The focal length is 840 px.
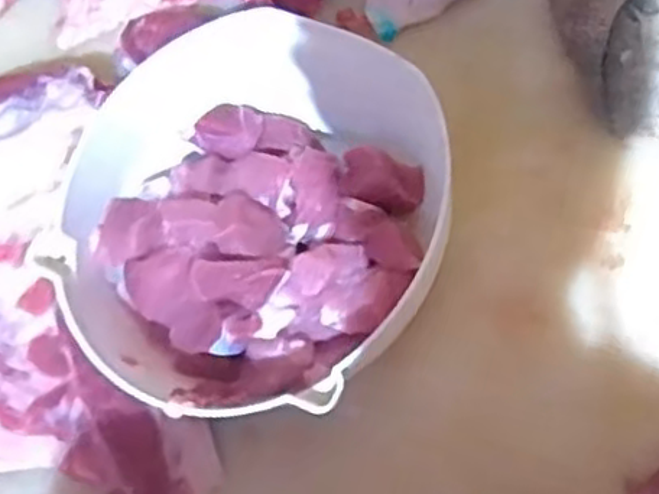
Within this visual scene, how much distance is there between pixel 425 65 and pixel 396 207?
11.4 centimetres

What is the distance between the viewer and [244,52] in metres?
0.533

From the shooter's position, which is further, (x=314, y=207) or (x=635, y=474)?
(x=314, y=207)

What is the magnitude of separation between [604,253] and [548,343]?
68mm

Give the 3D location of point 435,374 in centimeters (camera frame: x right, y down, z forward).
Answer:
(6.8, 8.0, 52.8)

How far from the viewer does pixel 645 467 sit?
471 millimetres

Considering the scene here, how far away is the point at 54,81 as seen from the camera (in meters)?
0.596

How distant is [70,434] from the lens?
546mm

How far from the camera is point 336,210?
0.534 metres

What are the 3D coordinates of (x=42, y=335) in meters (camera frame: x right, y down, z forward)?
(-0.164, 0.052, 0.557)

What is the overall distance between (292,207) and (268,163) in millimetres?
34

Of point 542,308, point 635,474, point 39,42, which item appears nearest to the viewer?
point 635,474

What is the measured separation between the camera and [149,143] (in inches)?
21.65

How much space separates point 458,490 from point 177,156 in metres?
0.273

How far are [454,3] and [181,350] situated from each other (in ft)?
0.975

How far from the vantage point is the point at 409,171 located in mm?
539

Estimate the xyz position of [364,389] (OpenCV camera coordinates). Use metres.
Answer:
(0.024, 0.088, 0.536)

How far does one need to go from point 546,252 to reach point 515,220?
3.0 cm

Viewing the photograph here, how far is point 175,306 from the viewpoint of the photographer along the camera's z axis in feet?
1.712

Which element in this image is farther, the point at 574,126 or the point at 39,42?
the point at 39,42

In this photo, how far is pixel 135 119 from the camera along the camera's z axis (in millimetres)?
532

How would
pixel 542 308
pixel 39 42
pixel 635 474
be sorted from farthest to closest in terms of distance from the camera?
pixel 39 42 → pixel 542 308 → pixel 635 474
